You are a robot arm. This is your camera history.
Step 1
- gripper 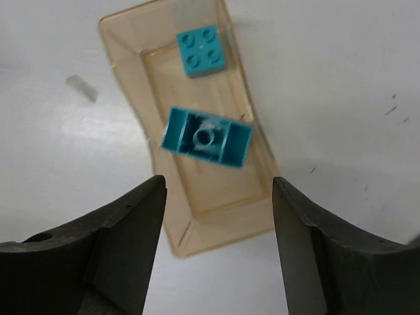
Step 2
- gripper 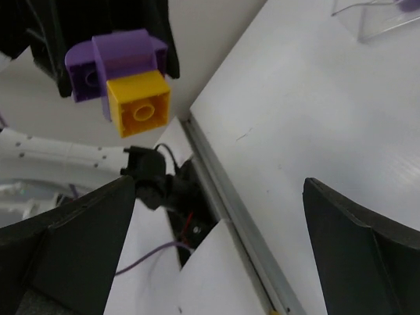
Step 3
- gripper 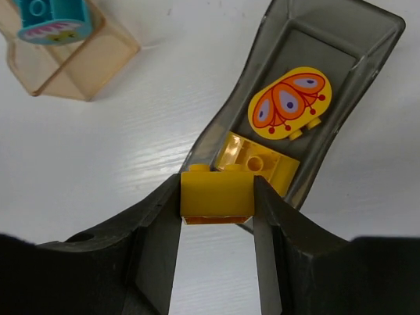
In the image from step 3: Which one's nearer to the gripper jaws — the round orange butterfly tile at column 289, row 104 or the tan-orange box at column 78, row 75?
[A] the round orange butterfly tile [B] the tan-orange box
[A] the round orange butterfly tile
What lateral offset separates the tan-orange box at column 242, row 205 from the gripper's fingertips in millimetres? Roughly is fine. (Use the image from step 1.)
right: 16 millimetres
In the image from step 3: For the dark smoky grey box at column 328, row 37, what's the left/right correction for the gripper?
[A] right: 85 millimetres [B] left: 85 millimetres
[A] right: 85 millimetres
